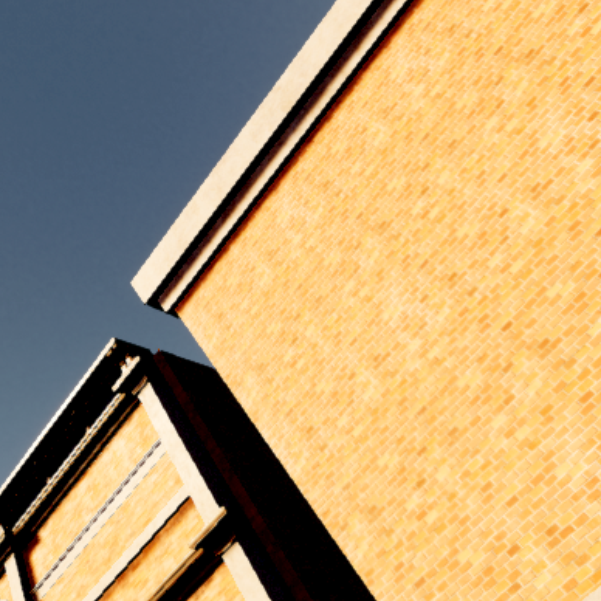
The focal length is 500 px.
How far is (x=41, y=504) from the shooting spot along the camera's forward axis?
7647mm

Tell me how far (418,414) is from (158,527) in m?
3.81

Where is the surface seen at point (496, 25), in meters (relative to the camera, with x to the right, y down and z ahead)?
(2.21, -3.09, 6.27)

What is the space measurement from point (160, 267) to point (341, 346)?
3.52 meters

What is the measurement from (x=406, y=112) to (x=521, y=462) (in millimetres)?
4346

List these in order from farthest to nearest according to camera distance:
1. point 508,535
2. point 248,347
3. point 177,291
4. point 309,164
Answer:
1. point 177,291
2. point 309,164
3. point 248,347
4. point 508,535

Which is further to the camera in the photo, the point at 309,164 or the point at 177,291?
the point at 177,291

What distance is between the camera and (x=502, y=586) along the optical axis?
13.6 feet

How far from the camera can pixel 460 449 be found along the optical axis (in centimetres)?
474

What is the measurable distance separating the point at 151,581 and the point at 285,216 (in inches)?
208

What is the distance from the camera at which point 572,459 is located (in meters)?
4.26

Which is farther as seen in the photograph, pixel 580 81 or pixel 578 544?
pixel 580 81

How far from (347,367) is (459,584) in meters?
2.43

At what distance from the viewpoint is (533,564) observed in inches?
162

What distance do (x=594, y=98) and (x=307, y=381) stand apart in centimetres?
408

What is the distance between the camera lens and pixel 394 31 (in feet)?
23.4

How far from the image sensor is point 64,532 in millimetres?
7339

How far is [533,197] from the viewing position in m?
5.28

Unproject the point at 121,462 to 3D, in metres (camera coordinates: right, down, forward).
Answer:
(-2.74, 2.48, 7.16)

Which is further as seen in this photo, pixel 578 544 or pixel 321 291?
pixel 321 291

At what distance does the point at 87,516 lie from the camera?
282 inches

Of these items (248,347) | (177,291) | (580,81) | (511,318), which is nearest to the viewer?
(511,318)

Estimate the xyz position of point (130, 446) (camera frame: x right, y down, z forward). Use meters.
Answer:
(-2.59, 2.24, 7.16)
